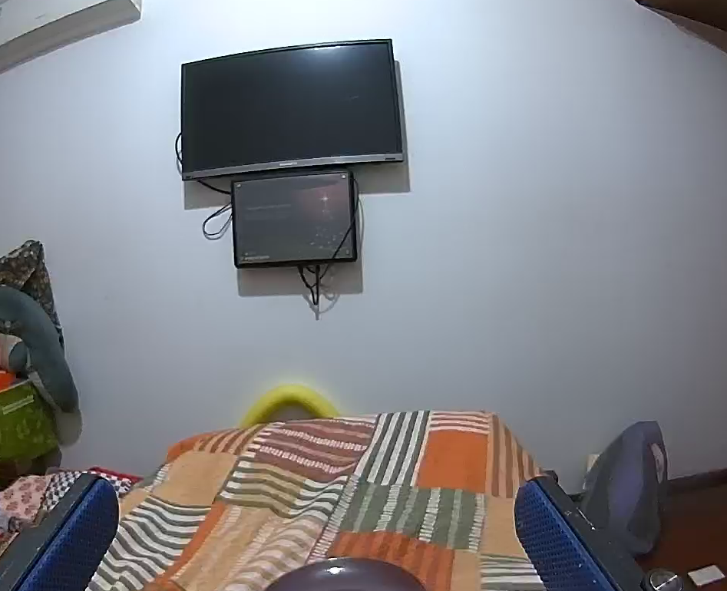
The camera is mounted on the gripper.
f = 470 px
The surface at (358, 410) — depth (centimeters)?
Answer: 158.1
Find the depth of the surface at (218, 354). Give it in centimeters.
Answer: 158.0
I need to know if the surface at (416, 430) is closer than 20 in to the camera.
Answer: No
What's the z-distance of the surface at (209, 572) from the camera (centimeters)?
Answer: 50.2
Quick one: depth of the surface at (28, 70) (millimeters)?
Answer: 1531
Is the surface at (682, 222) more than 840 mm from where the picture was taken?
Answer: Yes
